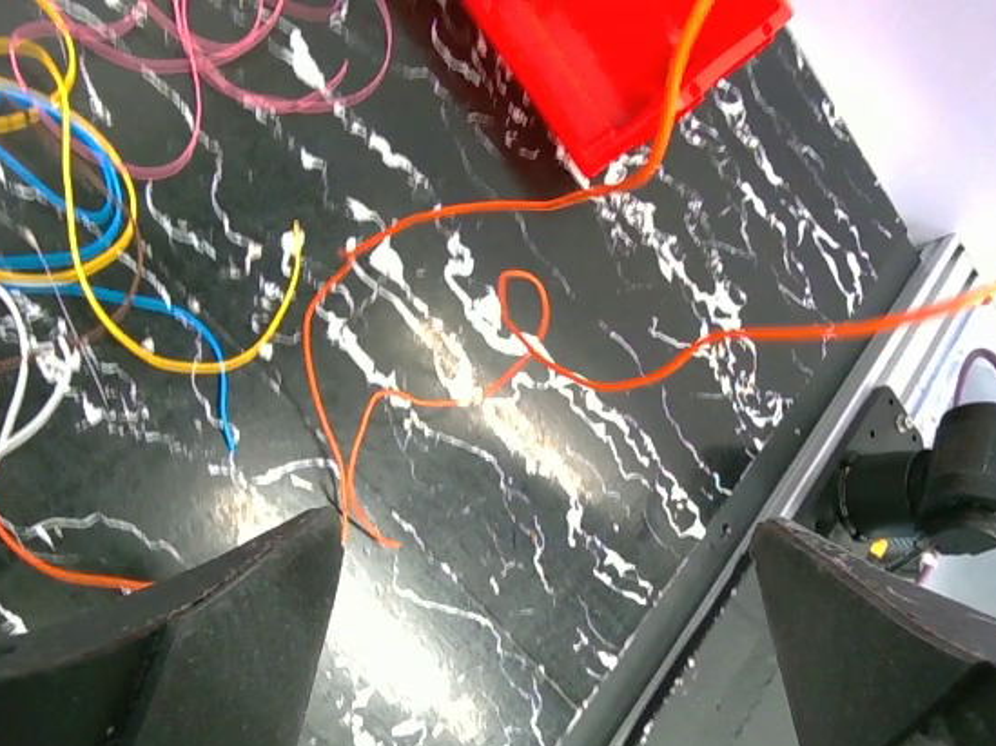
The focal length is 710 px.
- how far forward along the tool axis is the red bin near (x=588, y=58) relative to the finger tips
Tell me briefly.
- About 15.9 inches along the axis.
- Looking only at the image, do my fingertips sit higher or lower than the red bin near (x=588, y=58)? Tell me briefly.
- In the image, the fingertips appear lower than the red bin near (x=588, y=58).
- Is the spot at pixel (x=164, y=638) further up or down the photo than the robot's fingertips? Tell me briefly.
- The spot at pixel (x=164, y=638) is further down in the photo.
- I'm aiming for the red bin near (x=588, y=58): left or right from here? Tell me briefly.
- Going by the photo, right.
